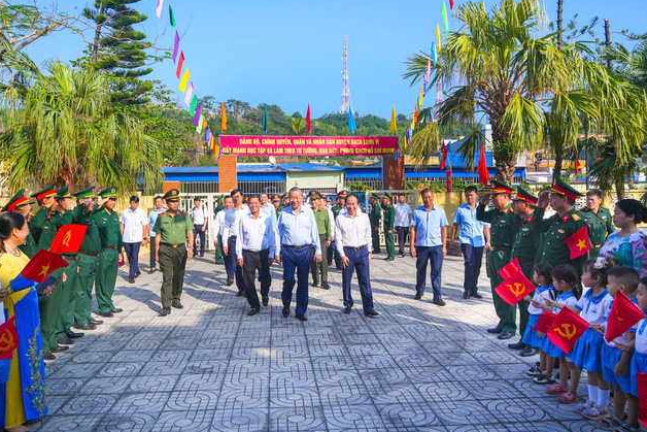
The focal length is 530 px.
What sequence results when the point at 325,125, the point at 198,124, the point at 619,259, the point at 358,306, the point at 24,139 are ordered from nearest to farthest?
1. the point at 619,259
2. the point at 358,306
3. the point at 24,139
4. the point at 198,124
5. the point at 325,125

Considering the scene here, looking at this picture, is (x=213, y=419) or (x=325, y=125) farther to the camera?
(x=325, y=125)

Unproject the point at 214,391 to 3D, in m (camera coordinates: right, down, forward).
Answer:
(-0.97, 1.55, 4.69)

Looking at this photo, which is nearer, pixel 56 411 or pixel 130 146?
pixel 56 411

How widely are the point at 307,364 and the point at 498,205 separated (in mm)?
3411

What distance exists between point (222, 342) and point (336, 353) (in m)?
1.43

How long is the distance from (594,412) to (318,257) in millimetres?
4229

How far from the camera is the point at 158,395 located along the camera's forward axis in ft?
15.1

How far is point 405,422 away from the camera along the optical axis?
4060 mm

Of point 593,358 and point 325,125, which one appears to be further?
point 325,125

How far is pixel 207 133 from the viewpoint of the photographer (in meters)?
17.7

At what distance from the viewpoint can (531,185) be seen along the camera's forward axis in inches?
817

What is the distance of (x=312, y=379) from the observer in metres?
4.98

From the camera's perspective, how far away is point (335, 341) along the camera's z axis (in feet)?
20.6

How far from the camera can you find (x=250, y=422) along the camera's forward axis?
4060 millimetres

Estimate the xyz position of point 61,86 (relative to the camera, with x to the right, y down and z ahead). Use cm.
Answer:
(-566, -280, 1113)

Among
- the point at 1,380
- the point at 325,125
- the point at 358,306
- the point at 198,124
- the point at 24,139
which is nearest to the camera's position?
the point at 1,380

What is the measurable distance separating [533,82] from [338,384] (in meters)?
9.32

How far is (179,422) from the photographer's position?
4.04 metres

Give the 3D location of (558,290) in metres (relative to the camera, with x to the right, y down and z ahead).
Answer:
(2.08, 0.65, 4.76)

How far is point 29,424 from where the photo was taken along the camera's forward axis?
157 inches

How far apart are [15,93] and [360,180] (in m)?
17.8

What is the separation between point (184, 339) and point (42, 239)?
204 cm
